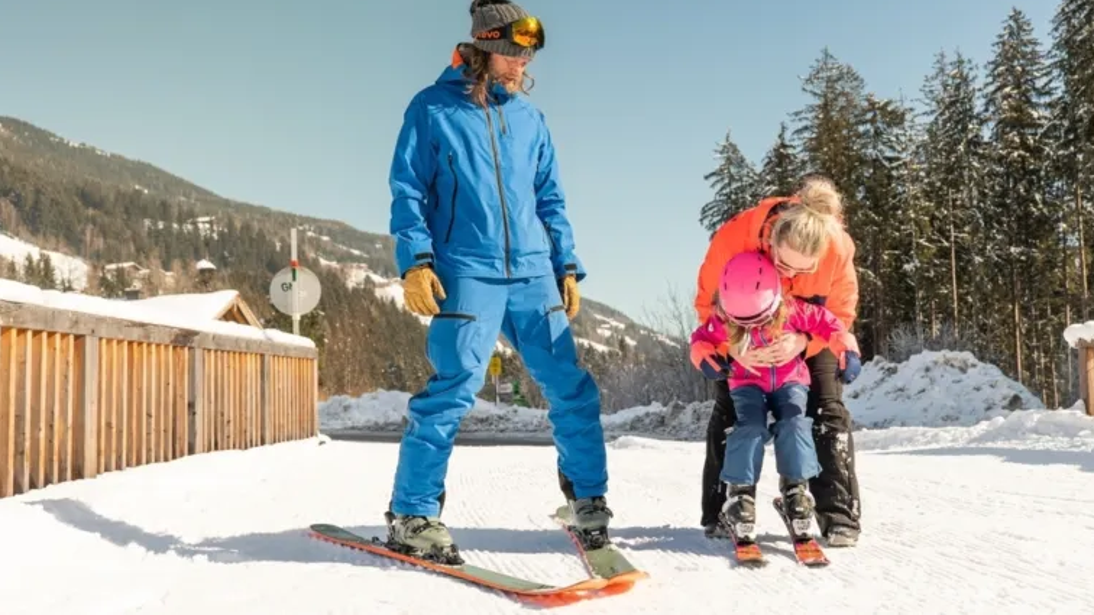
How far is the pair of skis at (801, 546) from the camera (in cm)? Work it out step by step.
Endpoints: (735, 558), (828, 559)
Actual size ≈ 32.7 cm
Apparent size = √((828 - 735)² + (559 - 558)²) = 93 px
Focal length ≈ 880 px
Depth = focal length × actual size / apparent size = 880 × 32.7 / 93 = 309.4 cm
